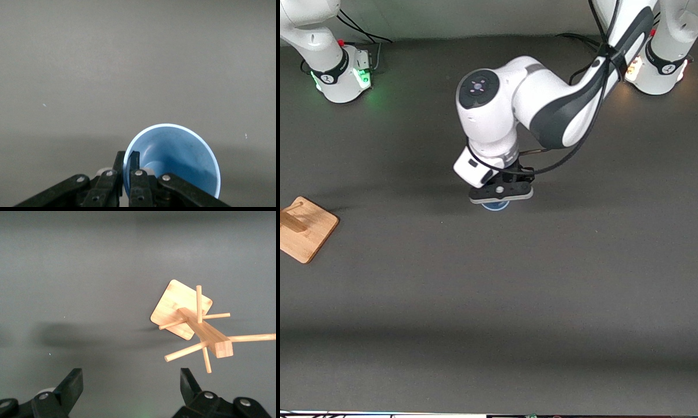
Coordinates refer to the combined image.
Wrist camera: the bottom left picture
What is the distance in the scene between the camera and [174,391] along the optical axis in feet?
2.085

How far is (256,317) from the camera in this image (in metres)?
0.574

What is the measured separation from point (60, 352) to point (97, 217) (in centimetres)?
49.5

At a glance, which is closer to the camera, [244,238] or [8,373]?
[244,238]

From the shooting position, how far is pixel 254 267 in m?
0.546

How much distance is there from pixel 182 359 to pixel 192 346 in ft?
1.193

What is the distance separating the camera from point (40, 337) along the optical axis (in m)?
0.622

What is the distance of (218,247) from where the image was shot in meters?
0.541

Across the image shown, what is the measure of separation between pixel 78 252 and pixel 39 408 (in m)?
0.559

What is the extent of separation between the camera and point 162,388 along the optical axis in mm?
635

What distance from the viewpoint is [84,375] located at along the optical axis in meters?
0.640

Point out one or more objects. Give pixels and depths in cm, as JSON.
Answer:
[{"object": "wooden rack", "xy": [196, 323], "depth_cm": 36.3}]

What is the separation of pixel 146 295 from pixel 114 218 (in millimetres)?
270

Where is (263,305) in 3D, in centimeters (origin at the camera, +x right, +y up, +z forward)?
(42.5, 3.4, 56.5)

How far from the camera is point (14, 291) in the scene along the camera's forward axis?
596 mm

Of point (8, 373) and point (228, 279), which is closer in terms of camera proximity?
point (228, 279)

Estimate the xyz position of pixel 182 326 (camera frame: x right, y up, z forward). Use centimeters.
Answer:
(15.1, -3.8, 58.5)

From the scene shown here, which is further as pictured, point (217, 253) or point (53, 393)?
point (217, 253)
